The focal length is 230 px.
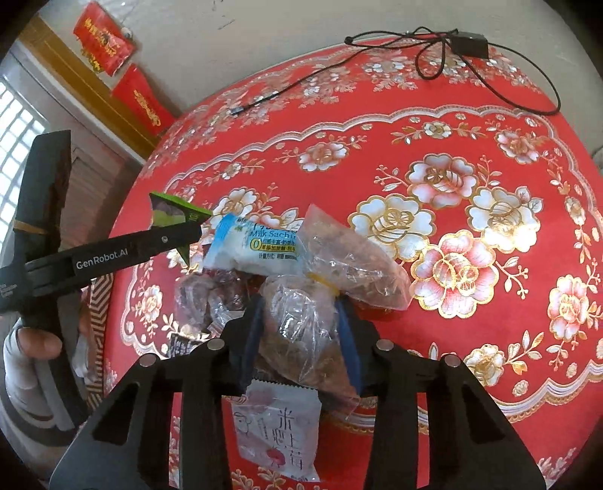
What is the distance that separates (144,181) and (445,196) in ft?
1.775

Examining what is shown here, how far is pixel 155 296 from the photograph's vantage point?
231 millimetres

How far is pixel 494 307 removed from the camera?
10.0cm

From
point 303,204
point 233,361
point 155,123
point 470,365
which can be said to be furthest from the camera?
point 155,123

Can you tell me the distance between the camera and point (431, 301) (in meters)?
0.121

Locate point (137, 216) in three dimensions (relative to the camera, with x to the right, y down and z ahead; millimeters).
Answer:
(-299, -57, 354)

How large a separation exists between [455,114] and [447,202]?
11.5cm

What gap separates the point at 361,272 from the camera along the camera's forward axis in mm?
116

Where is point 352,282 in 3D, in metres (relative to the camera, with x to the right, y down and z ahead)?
(0.028, 0.018, 0.115)

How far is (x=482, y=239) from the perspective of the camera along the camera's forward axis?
0.119m

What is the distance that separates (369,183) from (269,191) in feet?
0.313

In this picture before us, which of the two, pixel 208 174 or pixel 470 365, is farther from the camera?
pixel 208 174

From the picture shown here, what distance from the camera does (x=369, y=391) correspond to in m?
0.063

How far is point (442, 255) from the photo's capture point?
12.9cm

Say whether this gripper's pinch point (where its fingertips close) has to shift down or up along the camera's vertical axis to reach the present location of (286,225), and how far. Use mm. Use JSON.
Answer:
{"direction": "up", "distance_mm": 54}

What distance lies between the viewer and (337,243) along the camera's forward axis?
12.7cm

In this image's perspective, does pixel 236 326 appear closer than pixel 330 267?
Yes

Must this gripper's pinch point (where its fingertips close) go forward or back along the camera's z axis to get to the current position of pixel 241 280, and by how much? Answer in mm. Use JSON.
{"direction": "forward", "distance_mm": 24}

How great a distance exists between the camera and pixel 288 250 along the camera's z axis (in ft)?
0.476

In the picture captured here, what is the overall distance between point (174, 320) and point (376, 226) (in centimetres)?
20.7

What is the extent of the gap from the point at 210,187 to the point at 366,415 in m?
0.282

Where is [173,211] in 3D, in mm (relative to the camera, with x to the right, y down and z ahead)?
(-104, -29, 171)

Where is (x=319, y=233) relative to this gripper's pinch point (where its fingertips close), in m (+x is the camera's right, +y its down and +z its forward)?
(0.011, -0.044, 0.004)

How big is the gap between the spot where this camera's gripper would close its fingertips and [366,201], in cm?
9.6

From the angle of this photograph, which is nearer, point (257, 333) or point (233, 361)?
point (233, 361)

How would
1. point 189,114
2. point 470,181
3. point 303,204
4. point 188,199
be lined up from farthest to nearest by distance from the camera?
1. point 189,114
2. point 188,199
3. point 303,204
4. point 470,181
